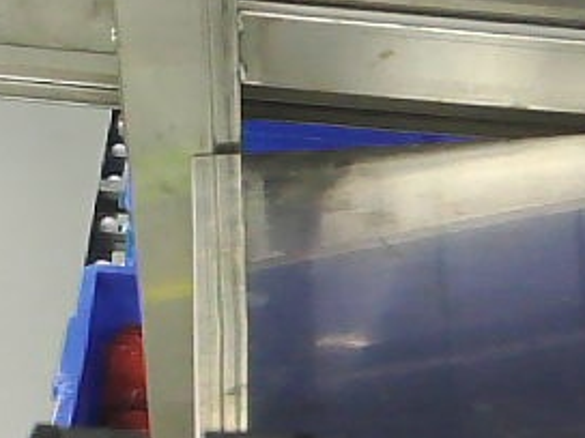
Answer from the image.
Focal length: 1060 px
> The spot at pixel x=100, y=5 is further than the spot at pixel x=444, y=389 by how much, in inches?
The gap is 8.1 inches.
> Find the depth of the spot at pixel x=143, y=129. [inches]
Its depth is about 22.7 inches.
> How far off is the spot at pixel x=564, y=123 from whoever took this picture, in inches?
It's about 24.5 inches away.
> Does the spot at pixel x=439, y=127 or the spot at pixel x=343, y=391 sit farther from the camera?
The spot at pixel x=439, y=127 is deeper.
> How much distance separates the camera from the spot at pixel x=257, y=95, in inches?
Depth: 23.4 inches.
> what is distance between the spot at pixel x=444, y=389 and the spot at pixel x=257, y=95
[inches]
Straight line: 10.2 inches.
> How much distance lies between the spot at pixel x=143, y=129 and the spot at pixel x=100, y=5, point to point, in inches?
~2.9 inches
